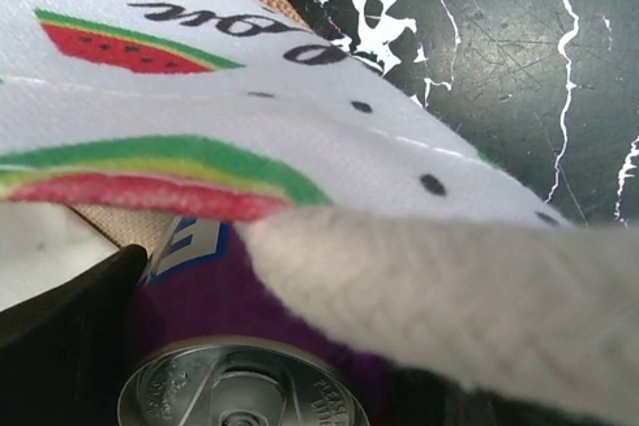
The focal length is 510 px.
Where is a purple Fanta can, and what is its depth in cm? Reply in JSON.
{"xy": [245, 407], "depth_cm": 10.6}
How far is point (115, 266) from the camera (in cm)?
12.0
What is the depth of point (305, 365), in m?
0.101
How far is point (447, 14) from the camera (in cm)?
17.1
